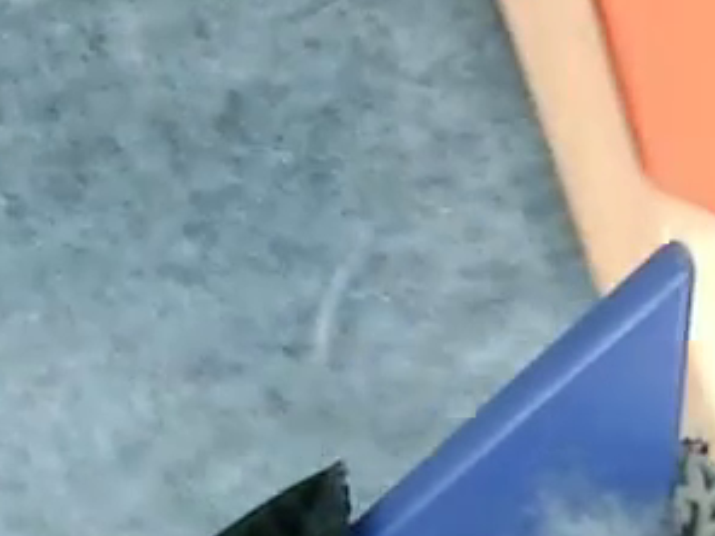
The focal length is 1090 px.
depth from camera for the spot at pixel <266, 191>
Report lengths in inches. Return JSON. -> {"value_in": 5.8}
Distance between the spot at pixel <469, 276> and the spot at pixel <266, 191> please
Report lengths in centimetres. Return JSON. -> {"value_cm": 3.0}
